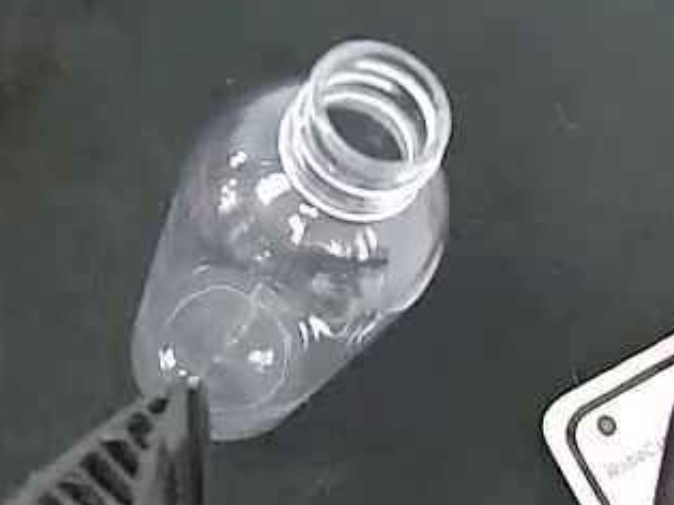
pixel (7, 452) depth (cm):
19.4
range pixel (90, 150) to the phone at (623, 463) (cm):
14.4
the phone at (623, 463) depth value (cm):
23.1
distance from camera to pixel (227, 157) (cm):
13.5
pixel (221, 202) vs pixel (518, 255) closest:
pixel (221, 202)
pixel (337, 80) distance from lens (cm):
11.9
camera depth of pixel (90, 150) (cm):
22.3
